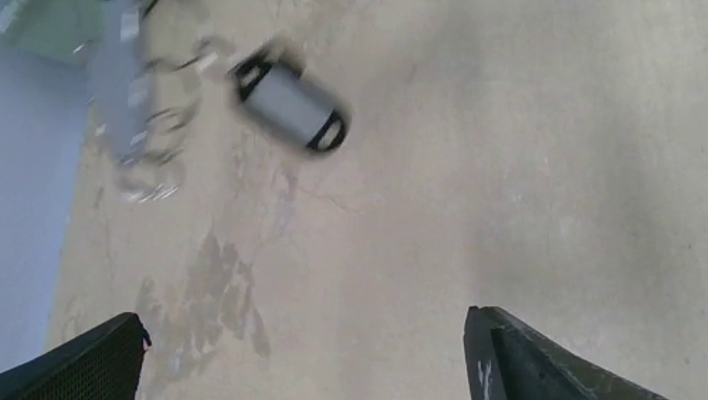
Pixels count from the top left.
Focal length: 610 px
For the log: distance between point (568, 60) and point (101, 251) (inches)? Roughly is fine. 17 inches
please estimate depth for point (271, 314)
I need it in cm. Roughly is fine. 36 centimeters
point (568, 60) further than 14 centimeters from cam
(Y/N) Y
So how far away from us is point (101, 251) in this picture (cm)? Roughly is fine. 55 centimeters
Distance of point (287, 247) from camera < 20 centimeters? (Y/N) N
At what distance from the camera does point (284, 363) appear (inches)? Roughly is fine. 13 inches
